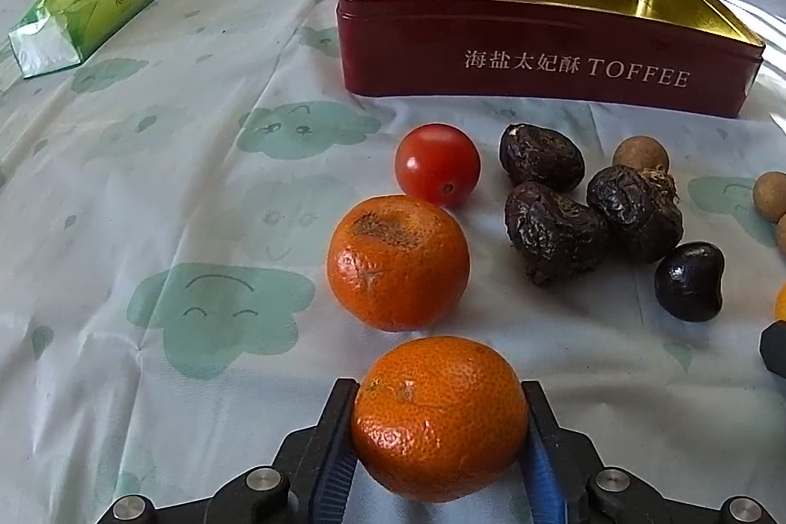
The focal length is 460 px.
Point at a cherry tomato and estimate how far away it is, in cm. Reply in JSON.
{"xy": [435, 158], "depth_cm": 15.5}
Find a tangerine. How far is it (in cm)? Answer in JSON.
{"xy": [439, 421], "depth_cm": 9.1}
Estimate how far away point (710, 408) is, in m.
0.126
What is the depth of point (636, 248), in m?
0.144
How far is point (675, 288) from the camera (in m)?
0.137
